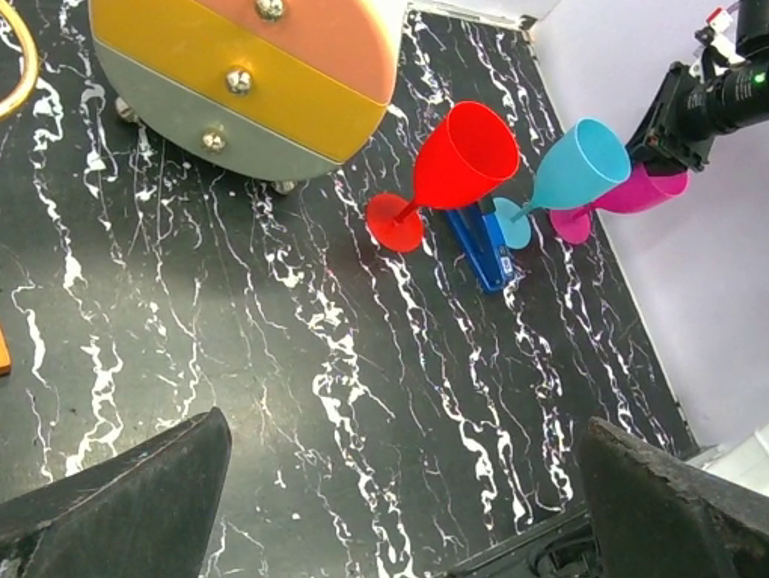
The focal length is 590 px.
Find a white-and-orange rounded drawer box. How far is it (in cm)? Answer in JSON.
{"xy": [266, 80], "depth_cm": 46.4}
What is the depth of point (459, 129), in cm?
57.3
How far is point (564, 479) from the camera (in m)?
0.686
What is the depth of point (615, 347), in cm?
81.2
